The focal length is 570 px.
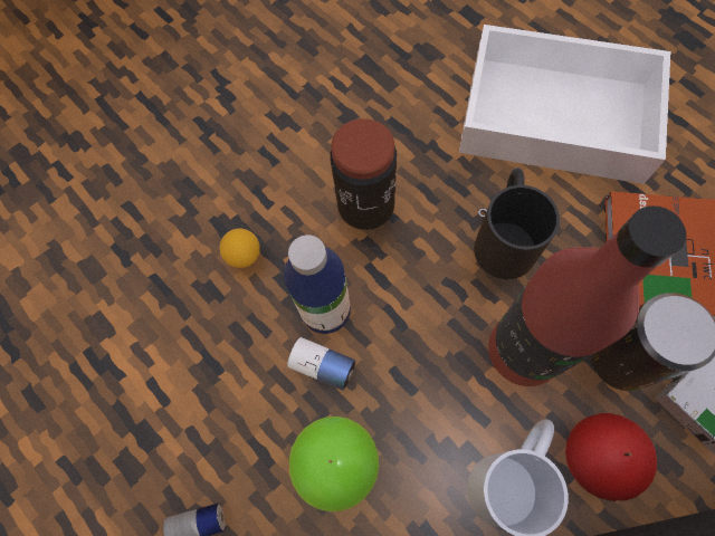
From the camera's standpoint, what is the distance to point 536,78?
702 mm

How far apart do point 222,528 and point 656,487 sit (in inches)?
16.11

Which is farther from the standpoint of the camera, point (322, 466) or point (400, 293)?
point (400, 293)

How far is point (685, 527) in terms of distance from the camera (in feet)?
1.555

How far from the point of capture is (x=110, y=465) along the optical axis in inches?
22.30

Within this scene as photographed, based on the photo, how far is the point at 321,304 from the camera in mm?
505

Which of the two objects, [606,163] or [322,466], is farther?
[606,163]

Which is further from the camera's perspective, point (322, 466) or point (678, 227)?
point (322, 466)

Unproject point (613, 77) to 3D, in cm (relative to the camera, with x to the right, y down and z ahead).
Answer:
(31.2, -23.2, 69.4)

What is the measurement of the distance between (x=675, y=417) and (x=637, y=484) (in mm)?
111

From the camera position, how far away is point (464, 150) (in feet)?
2.189

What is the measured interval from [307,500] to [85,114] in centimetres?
54.0

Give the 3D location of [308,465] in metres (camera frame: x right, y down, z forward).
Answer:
(-0.042, 0.169, 0.490)

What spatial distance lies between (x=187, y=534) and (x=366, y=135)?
40.2cm

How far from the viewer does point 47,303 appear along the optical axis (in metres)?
0.629

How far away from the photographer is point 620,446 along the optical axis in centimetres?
48.9

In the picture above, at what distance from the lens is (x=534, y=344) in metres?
0.452
